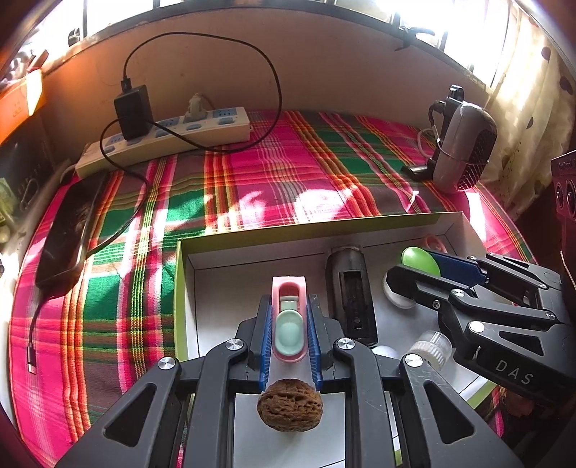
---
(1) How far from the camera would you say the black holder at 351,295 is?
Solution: 4.8 in
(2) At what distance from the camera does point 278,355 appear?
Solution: 3.9 in
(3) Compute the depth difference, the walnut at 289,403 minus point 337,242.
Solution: -2.8 in
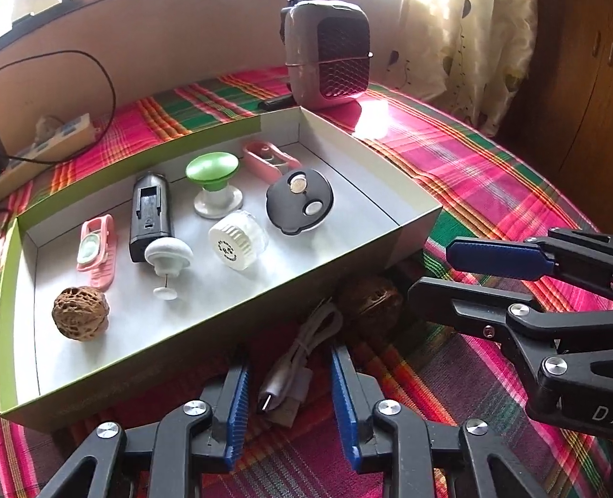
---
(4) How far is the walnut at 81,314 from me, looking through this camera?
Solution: 4.0 in
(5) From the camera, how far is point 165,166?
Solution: 7.5 in
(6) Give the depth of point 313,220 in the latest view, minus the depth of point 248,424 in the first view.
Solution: 2.8 in
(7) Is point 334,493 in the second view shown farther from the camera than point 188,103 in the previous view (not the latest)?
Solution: No
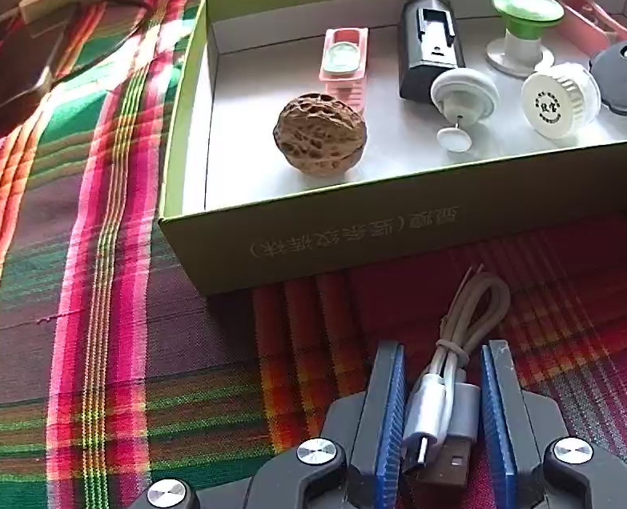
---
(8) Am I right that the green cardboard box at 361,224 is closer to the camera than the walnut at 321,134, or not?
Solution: Yes
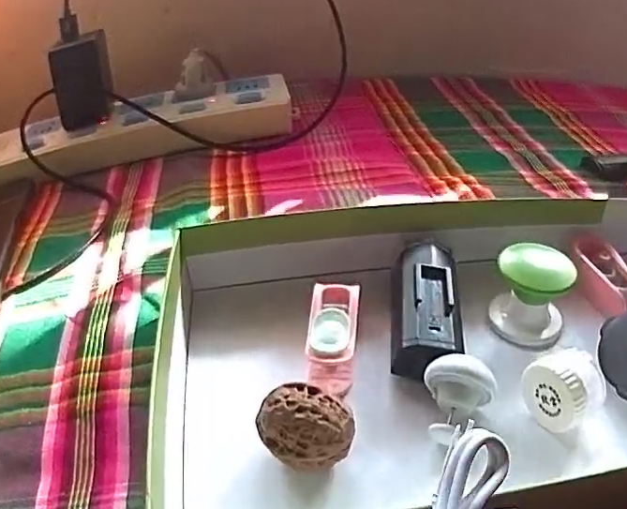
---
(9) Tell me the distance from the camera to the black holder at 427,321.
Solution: 8.3 in
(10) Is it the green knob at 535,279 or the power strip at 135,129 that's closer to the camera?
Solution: The green knob
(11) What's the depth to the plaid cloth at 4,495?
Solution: 7.3 in
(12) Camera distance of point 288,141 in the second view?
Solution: 9.5 in
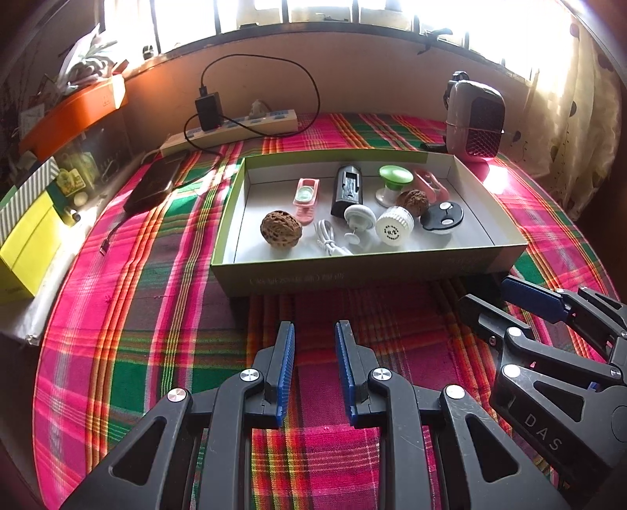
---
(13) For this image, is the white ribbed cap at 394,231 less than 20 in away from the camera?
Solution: Yes
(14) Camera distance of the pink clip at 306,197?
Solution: 7.7 in
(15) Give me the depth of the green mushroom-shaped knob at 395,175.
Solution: 7.8 in
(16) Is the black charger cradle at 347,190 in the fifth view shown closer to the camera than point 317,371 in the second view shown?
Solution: No
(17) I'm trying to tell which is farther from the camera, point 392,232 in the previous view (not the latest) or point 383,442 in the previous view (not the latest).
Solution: Point 392,232 in the previous view (not the latest)
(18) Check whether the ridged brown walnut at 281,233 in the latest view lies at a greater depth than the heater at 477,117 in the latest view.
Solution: No
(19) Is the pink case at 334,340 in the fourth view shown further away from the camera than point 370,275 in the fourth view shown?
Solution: No
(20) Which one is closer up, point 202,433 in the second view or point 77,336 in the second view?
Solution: Point 202,433 in the second view
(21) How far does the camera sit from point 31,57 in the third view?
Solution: 10.8 in
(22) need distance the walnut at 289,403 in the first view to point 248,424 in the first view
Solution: 1.4 in
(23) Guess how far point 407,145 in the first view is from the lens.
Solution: 12.7 in
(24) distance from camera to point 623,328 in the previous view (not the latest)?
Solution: 8.3 in
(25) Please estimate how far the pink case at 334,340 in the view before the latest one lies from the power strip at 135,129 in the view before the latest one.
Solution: 10.4 in
